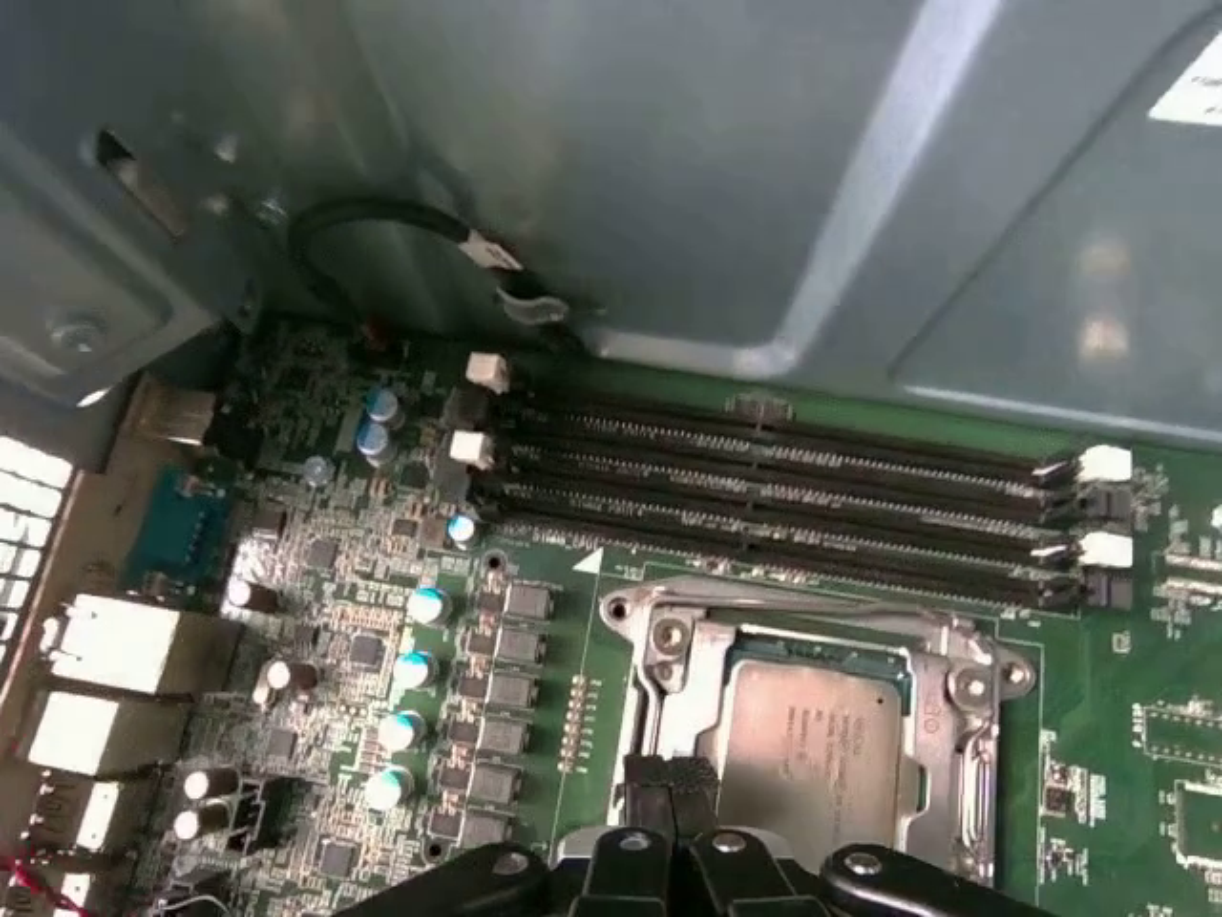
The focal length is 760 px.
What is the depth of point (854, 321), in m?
0.162
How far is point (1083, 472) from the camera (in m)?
0.176
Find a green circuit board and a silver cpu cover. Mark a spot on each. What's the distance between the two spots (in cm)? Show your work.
Green circuit board: at (1117, 726), depth ≈ 17.3 cm
Silver cpu cover: at (842, 717), depth ≈ 16.8 cm
Gap in the image plane ≈ 6.6 cm
Depth gap = 17.3 - 16.8 = 0.5 cm
Distance = sqrt(gap in the image plane^2 + depth gap^2) = sqrt(6.6^2 + 0.5^2) = 6.6 cm
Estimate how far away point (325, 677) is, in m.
0.180
